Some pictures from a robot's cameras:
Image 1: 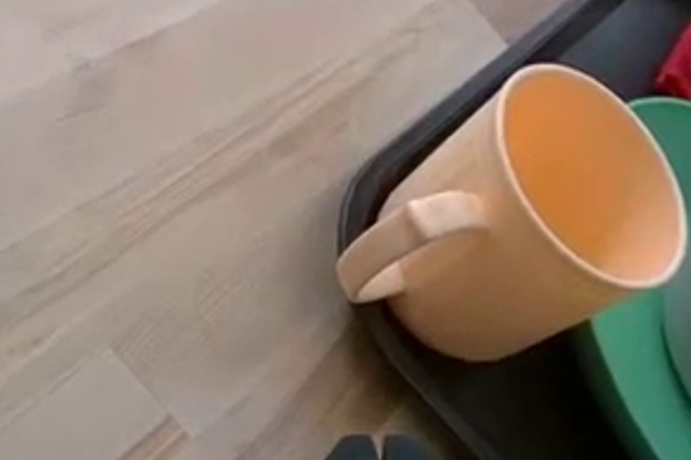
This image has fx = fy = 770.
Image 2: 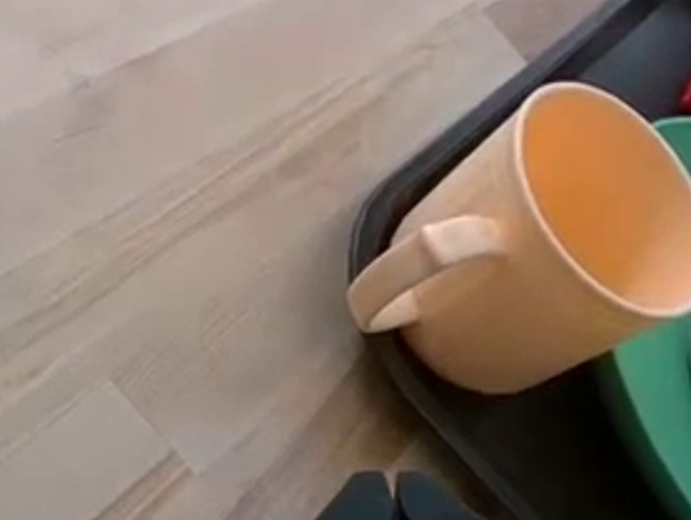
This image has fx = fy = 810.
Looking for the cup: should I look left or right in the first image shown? right
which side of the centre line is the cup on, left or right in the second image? right
